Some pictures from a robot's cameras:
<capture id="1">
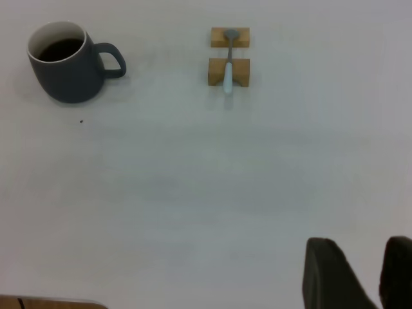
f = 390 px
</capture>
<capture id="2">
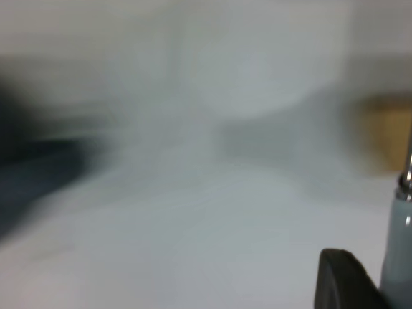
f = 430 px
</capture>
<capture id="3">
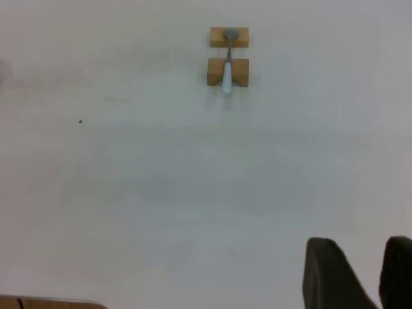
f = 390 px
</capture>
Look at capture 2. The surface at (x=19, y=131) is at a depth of 25.2 centimeters.
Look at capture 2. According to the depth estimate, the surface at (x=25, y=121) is 24.9 centimeters from the camera.
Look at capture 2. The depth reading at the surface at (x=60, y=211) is 26.8 centimeters.
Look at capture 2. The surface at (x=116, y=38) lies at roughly 22.2 centimeters from the camera.
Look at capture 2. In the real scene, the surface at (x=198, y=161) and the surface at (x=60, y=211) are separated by 9.6 centimeters, point to point.
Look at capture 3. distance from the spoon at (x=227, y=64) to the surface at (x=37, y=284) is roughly 36.7 centimeters
